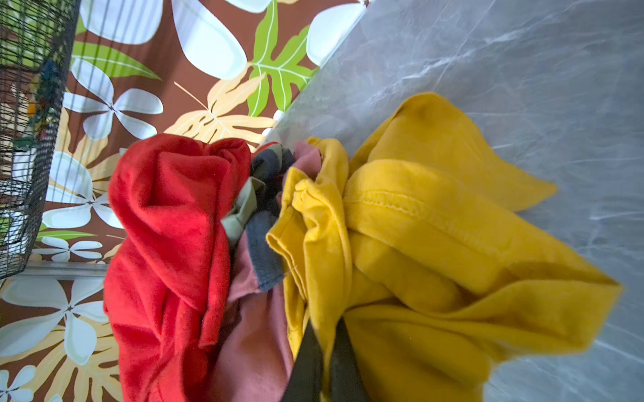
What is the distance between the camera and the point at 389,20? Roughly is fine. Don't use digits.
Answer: thirty centimetres
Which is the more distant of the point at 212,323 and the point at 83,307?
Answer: the point at 83,307
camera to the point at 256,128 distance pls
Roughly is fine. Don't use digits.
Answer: forty-nine centimetres
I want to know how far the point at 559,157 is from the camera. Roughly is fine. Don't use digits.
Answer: sixteen centimetres
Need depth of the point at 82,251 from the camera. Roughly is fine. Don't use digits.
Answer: sixty-five centimetres
